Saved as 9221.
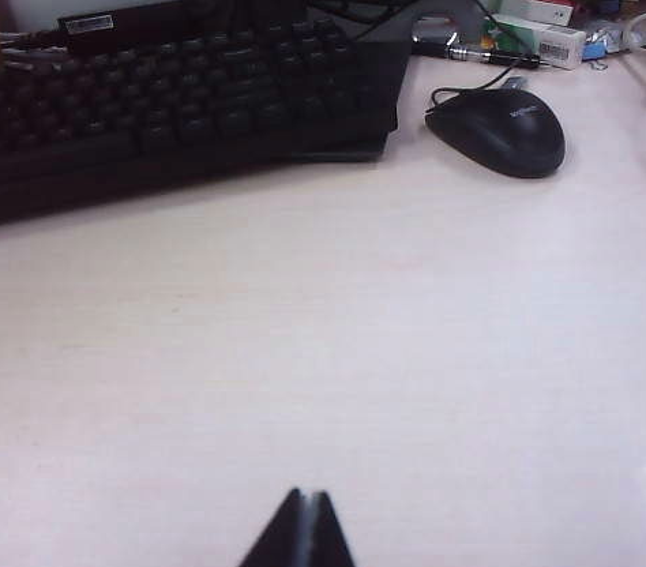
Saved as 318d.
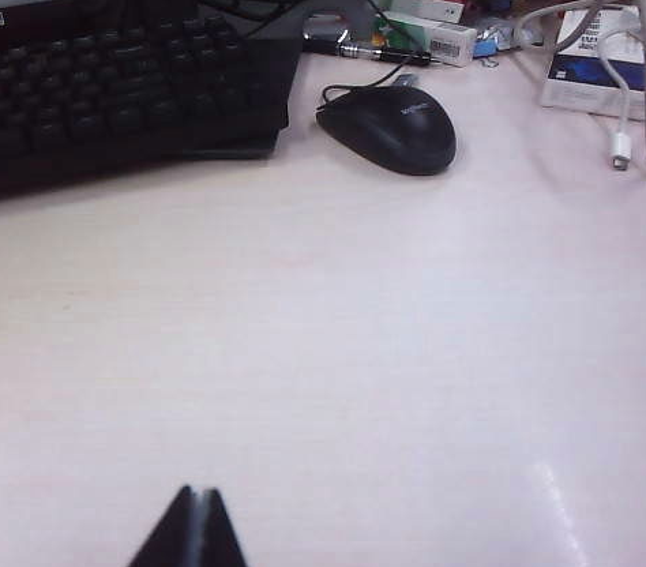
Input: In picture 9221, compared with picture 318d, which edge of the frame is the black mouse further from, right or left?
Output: left
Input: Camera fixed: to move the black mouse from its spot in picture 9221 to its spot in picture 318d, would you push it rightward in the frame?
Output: no
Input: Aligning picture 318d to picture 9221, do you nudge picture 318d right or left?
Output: right
